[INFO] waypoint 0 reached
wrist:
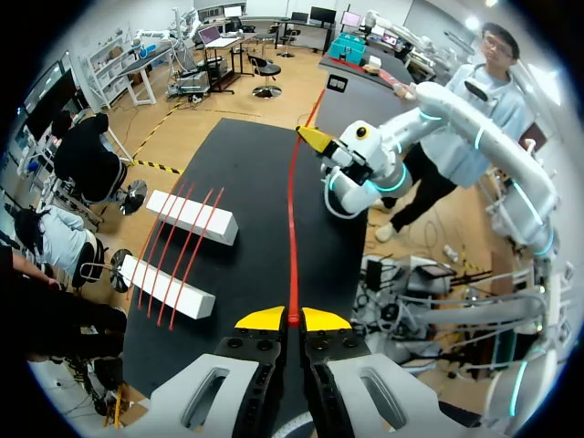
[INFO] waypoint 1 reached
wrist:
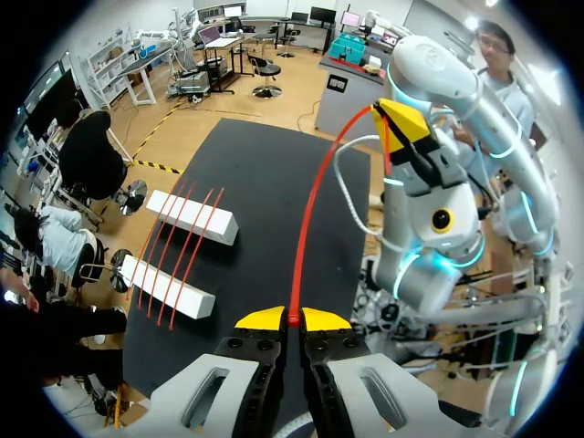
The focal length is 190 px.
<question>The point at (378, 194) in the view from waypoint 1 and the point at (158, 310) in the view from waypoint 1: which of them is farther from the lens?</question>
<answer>point at (378, 194) in the view from waypoint 1</answer>
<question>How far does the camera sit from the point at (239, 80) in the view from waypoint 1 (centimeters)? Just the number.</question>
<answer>213.1</answer>
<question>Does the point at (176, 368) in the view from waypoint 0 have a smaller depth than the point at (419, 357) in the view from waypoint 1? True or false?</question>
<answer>True.</answer>
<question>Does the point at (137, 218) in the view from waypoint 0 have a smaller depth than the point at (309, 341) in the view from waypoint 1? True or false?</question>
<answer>False.</answer>
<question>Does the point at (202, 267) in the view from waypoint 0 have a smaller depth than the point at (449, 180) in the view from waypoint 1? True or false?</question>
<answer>False.</answer>
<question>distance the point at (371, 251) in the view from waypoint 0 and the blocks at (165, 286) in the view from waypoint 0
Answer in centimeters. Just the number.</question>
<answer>136.9</answer>
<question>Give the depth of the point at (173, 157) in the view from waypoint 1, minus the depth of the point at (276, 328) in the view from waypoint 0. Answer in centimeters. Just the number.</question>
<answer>145.5</answer>
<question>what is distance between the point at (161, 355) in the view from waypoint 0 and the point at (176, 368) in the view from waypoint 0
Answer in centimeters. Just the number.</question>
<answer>6.4</answer>
